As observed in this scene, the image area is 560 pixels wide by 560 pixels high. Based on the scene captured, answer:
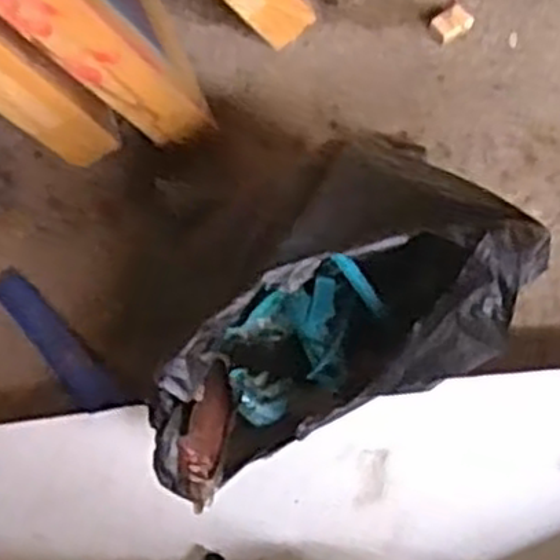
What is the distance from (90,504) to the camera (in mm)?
561

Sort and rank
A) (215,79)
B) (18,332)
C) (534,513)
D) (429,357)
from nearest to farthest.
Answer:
(429,357)
(534,513)
(18,332)
(215,79)

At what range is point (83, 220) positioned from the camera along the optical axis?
26.50 inches

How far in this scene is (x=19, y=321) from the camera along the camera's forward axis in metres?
0.649

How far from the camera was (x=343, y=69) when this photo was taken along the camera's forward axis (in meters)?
0.709

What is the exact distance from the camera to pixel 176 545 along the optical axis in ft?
1.811

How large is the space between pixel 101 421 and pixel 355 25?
1.167 feet

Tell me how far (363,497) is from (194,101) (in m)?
0.285

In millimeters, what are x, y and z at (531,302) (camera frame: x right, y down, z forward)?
(170, 15, 625)

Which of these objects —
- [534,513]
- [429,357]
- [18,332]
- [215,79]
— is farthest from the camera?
[215,79]

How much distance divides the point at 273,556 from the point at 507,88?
0.368 m

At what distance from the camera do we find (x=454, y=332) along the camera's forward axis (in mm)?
452

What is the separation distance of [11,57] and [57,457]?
0.243 meters

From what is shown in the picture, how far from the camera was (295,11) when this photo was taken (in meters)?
0.675

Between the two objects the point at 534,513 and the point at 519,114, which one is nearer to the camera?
the point at 534,513

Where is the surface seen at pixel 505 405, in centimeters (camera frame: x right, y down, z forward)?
(13.6, 7.5, 55.5)

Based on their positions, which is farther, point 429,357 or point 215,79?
point 215,79

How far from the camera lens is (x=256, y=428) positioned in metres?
0.522

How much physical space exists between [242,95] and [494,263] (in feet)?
1.070

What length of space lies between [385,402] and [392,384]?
0.276 ft

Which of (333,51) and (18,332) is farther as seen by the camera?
(333,51)

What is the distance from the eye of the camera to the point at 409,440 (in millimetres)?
552

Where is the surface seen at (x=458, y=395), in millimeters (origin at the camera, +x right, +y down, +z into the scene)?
(108, 70, 559)
